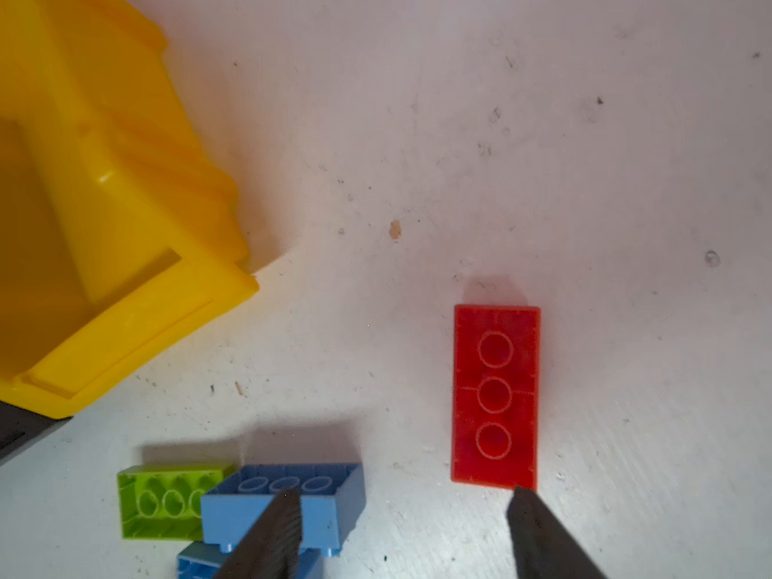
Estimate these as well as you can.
[request] Relative to the gripper's fingertips, which is closer, the blue brick @ x=332, y=484 or the lime green lego @ x=159, y=491?
Options: the blue brick | the lime green lego
[reply] the blue brick
[request] Relative to the gripper, is the yellow container @ x=59, y=249 positioned on the left or the right in this image?
Options: left | right
[reply] left
[request] The blue brick @ x=332, y=484 is the goal: which vertical direction on screen gets the yellow container @ x=59, y=249 there?
Options: up | down
[reply] down
[request] After the gripper moves 60 millimeters in its pointing direction, are the fingertips short of the point level with the yellow container @ x=59, y=249?
Options: Yes | No
[reply] Yes
